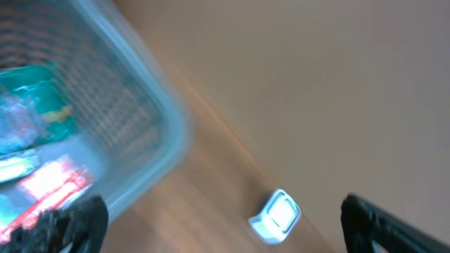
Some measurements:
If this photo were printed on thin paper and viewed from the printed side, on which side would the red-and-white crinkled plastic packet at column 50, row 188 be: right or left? Left.
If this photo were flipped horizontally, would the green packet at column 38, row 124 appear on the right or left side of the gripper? Right.
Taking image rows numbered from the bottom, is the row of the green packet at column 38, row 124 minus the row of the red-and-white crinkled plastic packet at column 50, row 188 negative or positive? Positive.
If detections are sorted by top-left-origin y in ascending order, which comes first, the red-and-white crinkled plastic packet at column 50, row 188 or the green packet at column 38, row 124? The green packet.
